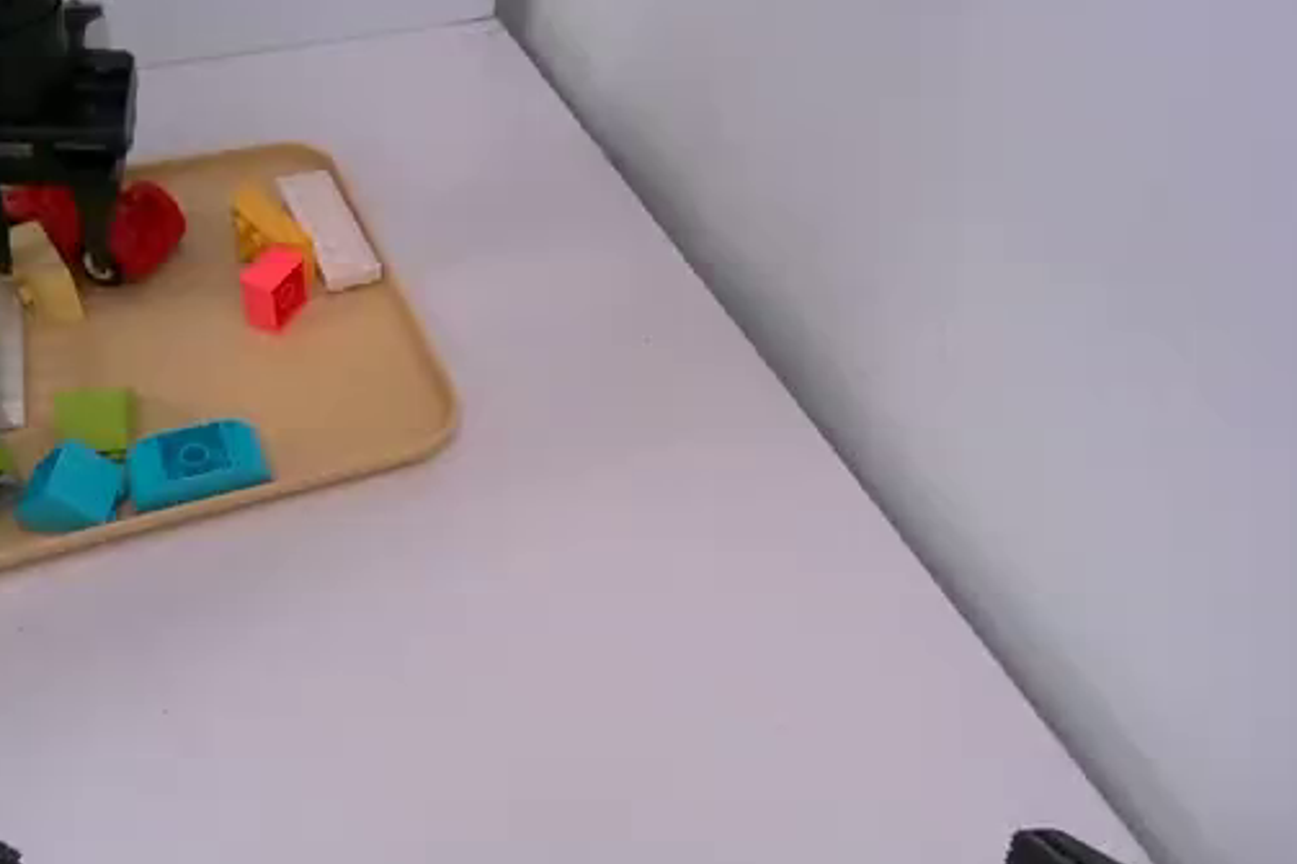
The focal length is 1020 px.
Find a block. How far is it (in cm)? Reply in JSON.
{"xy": [76, 491], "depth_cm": 44.0}
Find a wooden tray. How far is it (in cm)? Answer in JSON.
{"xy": [349, 395], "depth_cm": 52.0}
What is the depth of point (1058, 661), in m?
0.45
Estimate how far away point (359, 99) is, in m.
0.69
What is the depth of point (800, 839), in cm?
39.9
